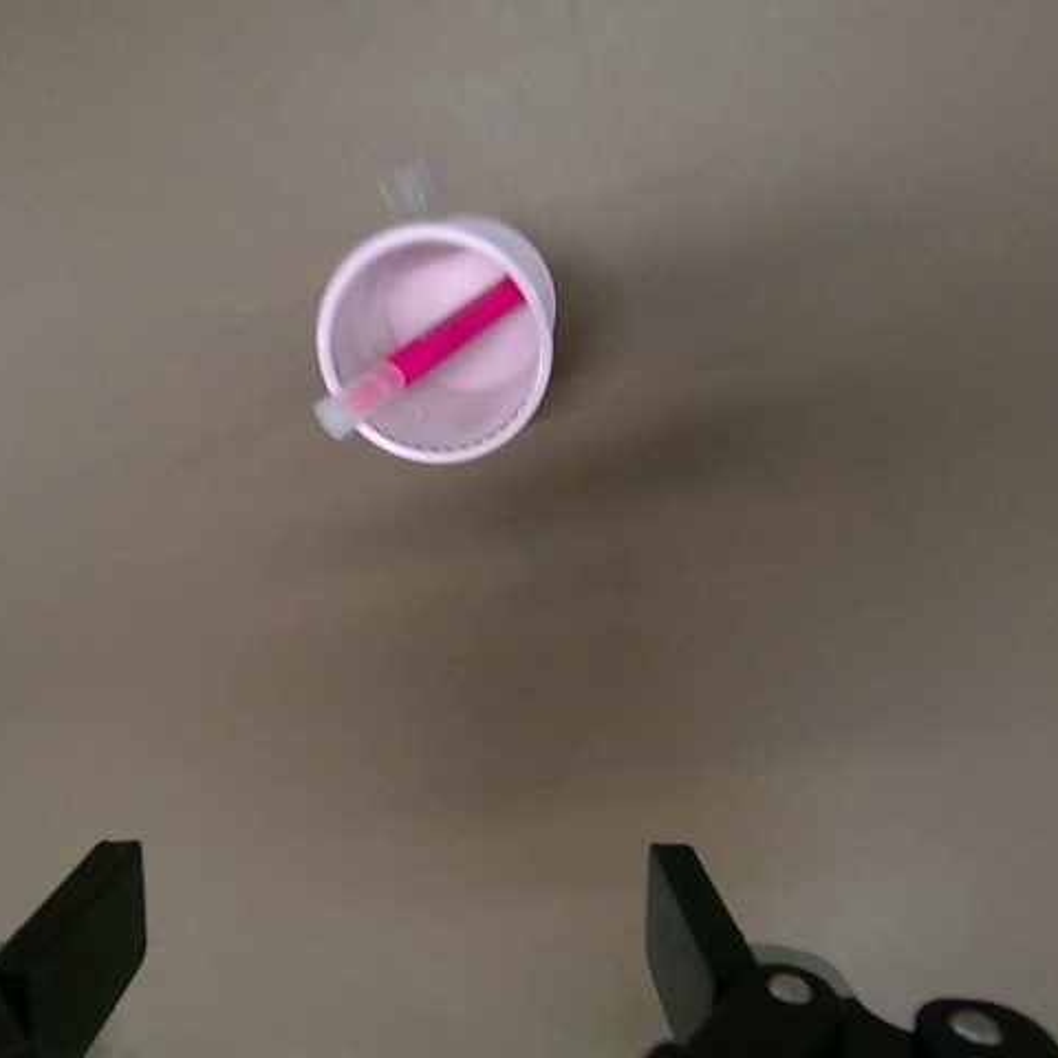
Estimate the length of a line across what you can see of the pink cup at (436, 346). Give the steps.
Physical size ≈ 9.0 cm
Edges: (436, 221), (436, 461)
Size in the image = 461 − 221 = 240 px
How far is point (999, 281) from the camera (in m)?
0.362
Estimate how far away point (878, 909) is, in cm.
51.5
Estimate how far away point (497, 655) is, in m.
0.479
